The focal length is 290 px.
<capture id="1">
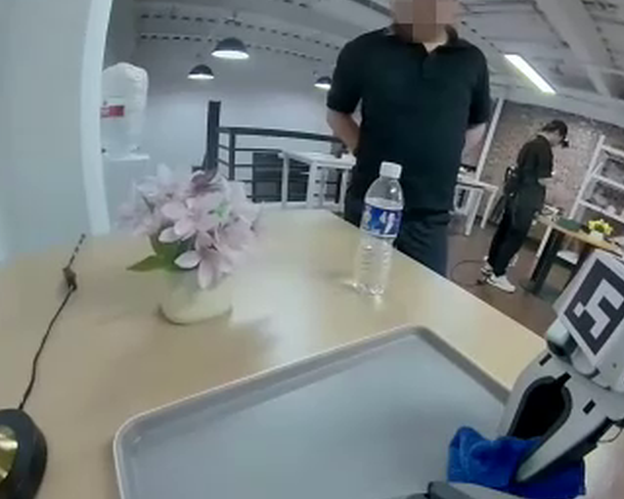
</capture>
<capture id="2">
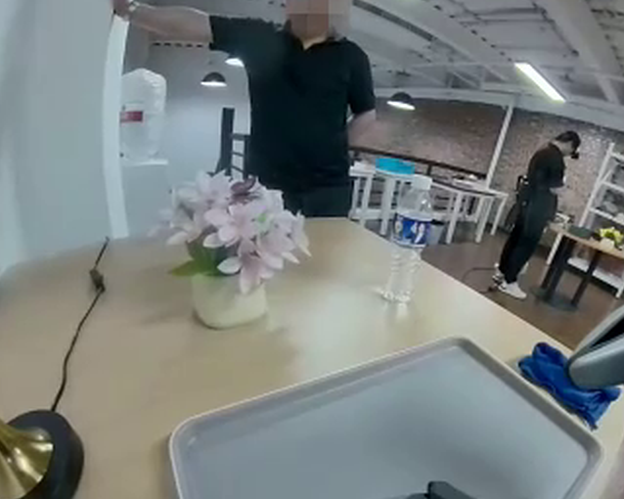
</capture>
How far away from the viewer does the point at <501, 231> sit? 4508 millimetres
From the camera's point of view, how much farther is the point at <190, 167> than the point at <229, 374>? 5004 millimetres
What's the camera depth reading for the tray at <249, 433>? 254 millimetres
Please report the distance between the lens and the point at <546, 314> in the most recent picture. 2023 millimetres
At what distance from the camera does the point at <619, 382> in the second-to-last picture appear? 94 millimetres
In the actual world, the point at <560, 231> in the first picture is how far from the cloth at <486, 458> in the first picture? 3041 millimetres
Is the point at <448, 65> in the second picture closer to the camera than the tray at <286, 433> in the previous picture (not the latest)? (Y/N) N
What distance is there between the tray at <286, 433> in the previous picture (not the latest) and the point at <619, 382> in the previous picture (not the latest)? 276 millimetres
